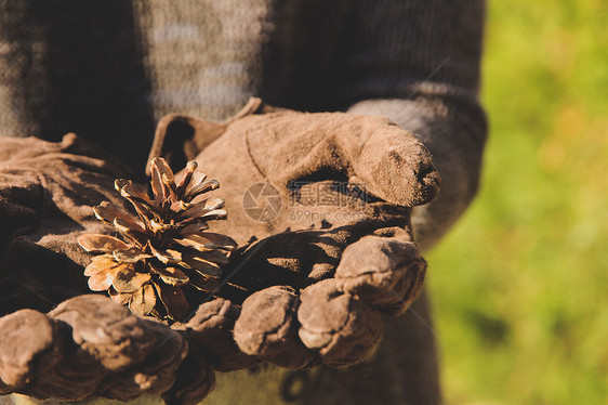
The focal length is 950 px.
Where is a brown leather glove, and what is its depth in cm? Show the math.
Location: (319, 237)
Endpoints: (256, 99), (367, 354)
Span in the image = √((367 - 256)² + (354 - 99)²) = 278 px
Physical span ≈ 14.0 cm
Depth = focal length × physical span / span in the image = 950 × 14.0 / 278 = 47.8 cm
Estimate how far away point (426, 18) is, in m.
0.640
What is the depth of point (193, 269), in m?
0.471
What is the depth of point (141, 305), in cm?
46.1
